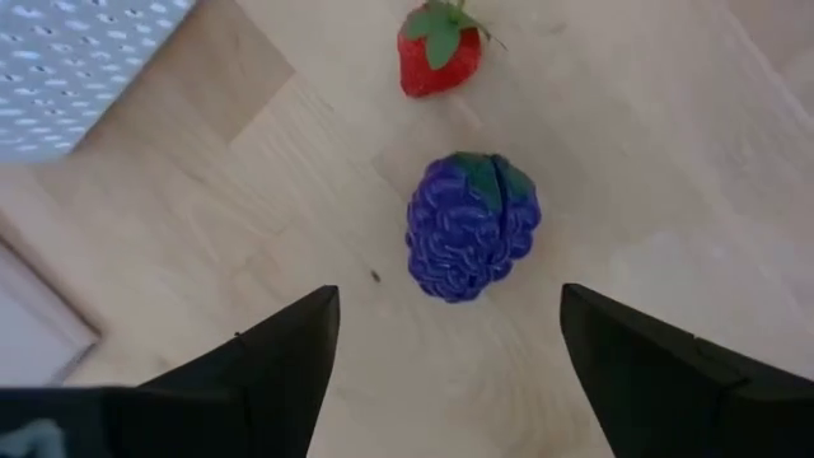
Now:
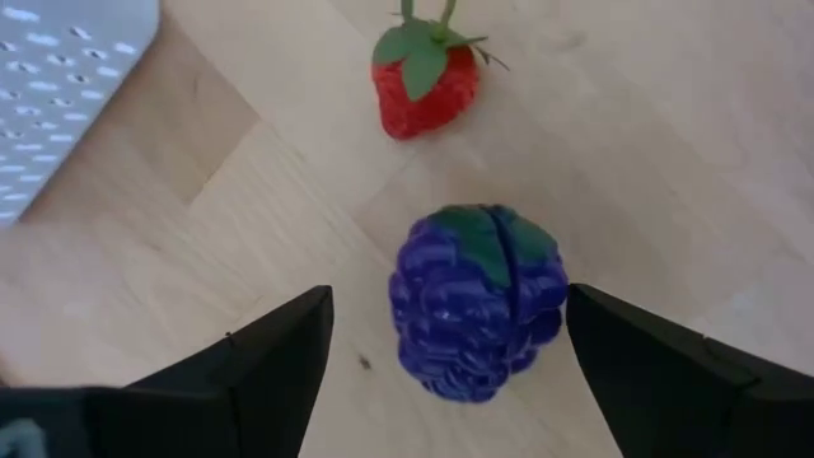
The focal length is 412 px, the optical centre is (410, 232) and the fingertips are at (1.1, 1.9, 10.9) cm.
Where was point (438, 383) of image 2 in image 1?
[438, 284]
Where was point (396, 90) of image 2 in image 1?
[419, 60]
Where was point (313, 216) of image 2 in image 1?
[337, 157]
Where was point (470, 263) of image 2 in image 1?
[475, 193]
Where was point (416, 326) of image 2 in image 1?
[429, 238]
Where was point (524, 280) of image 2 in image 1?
[511, 209]
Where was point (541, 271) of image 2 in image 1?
[523, 204]
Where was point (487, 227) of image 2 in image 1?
[489, 169]
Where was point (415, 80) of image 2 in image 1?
[435, 53]
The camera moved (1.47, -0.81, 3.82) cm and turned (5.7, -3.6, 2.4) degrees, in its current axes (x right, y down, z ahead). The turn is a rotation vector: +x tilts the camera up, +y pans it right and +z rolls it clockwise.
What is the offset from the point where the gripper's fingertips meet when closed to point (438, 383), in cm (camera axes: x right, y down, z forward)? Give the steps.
In image 1: (438, 284)
Lens distortion: small
Corrected for the turn = (438, 284) rotated by (-5.7, 3.6, -2.4) degrees = (468, 325)
Parallax in y = 325 - 383 = -58 px
Pixels from centre = 325 - 232 = 93 px
Depth = (focal length × move down - pixels from centre × move ahead) / parallax = (412 × (-0.81) - 93 × 3.82) / (-58) = (-333.72 - 355.26) / (-58) = -688.98 / (-58) = 11.9 cm
Right of the camera = (x - centre x) × depth / focal length = (438 - 410) × 11.9 / 412 = 0.8 cm
Down from the camera = (y - centre y) × depth / focal length = (383 - 232) × 11.9 / 412 = 4.4 cm
Offset = (right, down, depth) - fingertips = (0.8, 4.4, 11.9) - (1.1, 1.9, 10.9) = (-0.3, 2.5, 1.0) cm
Would the fingertips close on that exact spot? no
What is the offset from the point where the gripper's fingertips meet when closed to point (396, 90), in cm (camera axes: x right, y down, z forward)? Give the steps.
In image 1: (419, 60)
Lens distortion: small
Corrected for the turn = (419, 60) rotated by (-5.7, 3.6, -2.4) degrees = (438, 105)
Parallax in x = 438 - 396 = 42 px
Pixels from centre = 438 - 410 = 28 px
Depth = (focal length × move right - pixels from centre × move ahead) / parallax = (412 × 1.47 - 28 × 3.82) / 42 = (605.64 - 106.96) / 42 = 498.68 / 42 = 11.9 cm
Right of the camera = (x - centre x) × depth / focal length = (396 - 410) × 11.9 / 412 = -0.4 cm
Down from the camera = (y - centre y) × depth / focal length = (90 - 232) × 11.9 / 412 = -4.1 cm
Offset = (right, down, depth) - fingertips = (-0.4, -4.1, 11.9) - (1.1, 1.9, 10.9) = (-1.5, -6.0, 1.0) cm
Would the fingertips close on that exact spot? no
